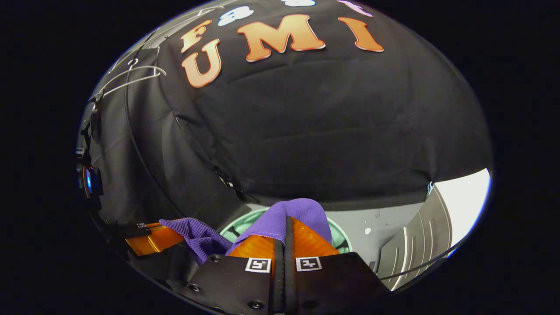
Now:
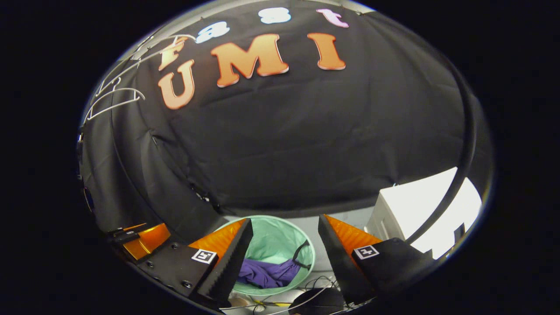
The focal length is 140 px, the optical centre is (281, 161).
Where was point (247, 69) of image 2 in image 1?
[280, 44]
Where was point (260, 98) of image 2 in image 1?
[296, 73]
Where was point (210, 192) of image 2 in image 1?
[234, 176]
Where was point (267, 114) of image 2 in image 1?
[304, 90]
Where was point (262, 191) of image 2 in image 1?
[293, 178]
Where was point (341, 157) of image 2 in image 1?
[382, 145]
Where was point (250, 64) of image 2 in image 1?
[282, 40]
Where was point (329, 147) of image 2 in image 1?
[371, 132]
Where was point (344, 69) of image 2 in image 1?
[383, 52]
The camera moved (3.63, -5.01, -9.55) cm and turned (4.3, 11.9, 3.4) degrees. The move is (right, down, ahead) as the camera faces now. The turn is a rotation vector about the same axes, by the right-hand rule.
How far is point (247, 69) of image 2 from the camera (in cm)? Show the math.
Same point in image 1: (280, 44)
Lens distortion: too large to triangulate
Depth by eye ≈ 56.0 cm
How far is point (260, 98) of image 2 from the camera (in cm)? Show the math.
Same point in image 1: (296, 73)
Lens distortion: too large to triangulate
Depth by eye ≈ 65.7 cm
